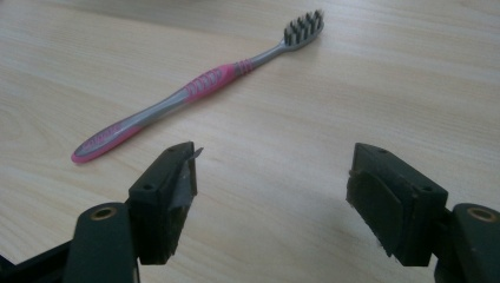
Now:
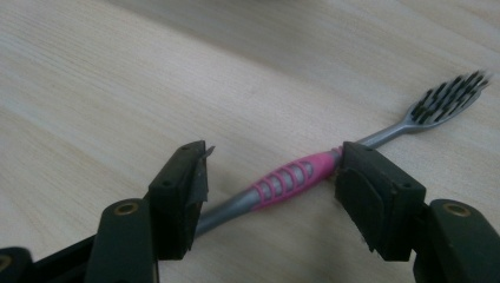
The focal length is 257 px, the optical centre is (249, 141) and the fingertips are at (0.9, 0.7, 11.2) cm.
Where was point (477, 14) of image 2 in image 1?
out of view
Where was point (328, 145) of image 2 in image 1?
[231, 63]
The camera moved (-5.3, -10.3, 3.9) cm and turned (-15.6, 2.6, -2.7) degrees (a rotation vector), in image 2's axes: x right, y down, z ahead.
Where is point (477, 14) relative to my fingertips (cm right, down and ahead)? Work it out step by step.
Same point in image 1: out of view, so can't triangulate
Depth by eye ≈ 12.2 cm
Right of the camera = (x − centre x) × depth / focal length = (477 − 249) × 12.2 / 257 = 10.8 cm
Down from the camera = (y − centre y) × depth / focal length = (14 − 141) × 12.2 / 257 = -6.0 cm
From the fingertips = (right, down, depth) − fingertips = (10.8, -6.0, 12.2) − (0.9, 0.7, 11.2) = (9.9, -6.7, 1.0) cm
Would closing now pinch that exact spot? no
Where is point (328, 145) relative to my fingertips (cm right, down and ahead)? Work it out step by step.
Same point in image 1: (231, 63)
Lens distortion: small
Corrected for the turn = (231, 63) rotated by (15.6, -2.6, 2.7) degrees = (222, -24)
Parallax in y = -24 − 145 = -169 px
Pixels from centre = -24 − 141 = -165 px
Depth = (focal length × move down − pixels from centre × move ahead) / parallax = (257 × (-10.3) − (-165) × 3.9) / (-169) = (-2647.1 − (-643.5)) / (-169) = -2003.6 / (-169) = 11.9 cm
Right of the camera = (x − centre x) × depth / focal length = (328 − 249) × 11.9 / 257 = 3.7 cm
Down from the camera = (y − centre y) × depth / focal length = (145 − 141) × 11.9 / 257 = 0.2 cm
From the fingertips = (right, down, depth) − fingertips = (3.7, 0.2, 11.9) − (0.9, 0.7, 11.2) = (2.8, -0.5, 0.7) cm
Would closing now pinch that exact spot? maybe
